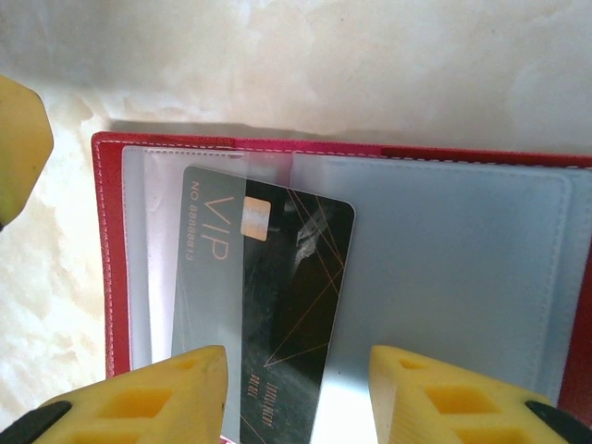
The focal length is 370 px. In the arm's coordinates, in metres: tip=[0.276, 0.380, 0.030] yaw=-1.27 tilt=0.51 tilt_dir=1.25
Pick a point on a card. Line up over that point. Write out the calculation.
Card: pixel (264, 247)
Going straight down, the gripper lands at: (317, 341)
Gap right in the picture ≈ -0.017 m
Gap up in the picture ≈ 0.026 m
Picture right, in the arm's axes = (cos(yaw), sin(yaw)) = (cos(-1.27), sin(-1.27)) = (0.296, -0.955)
Picture up, in the arm's axes = (-sin(yaw), cos(yaw)) = (0.955, 0.296)
Move = gap right * picture right + gap up * picture up = -0.017 * (0.296, -0.955) + 0.026 * (0.955, 0.296) = (0.020, 0.024) m
Goal = tip + move = (0.276, 0.380) + (0.020, 0.024) = (0.296, 0.404) m
Length of the move = sqrt(0.020^2 + 0.024^2) = 0.031 m
Lined up to begin with (within 0.02 m)? 0.031 >= 0.02, so no
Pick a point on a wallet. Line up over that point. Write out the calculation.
Wallet: pixel (467, 275)
Going straight down, the gripper lands at: (317, 341)
Gap right in the picture ≈ 0.037 m
Gap up in the picture ≈ 0.023 m
Picture right, in the arm's axes = (cos(yaw), sin(yaw)) = (cos(-1.27), sin(-1.27)) = (0.296, -0.955)
Picture up, in the arm's axes = (-sin(yaw), cos(yaw)) = (0.955, 0.296)
Move = gap right * picture right + gap up * picture up = 0.037 * (0.296, -0.955) + 0.023 * (0.955, 0.296) = (0.033, -0.029) m
Goal = tip + move = (0.276, 0.380) + (0.033, -0.029) = (0.309, 0.351) m
Length of the move = sqrt(0.033^2 + (-0.029)^2) = 0.044 m
Lined up to begin with (within 0.02 m)? 0.044 >= 0.02, so no
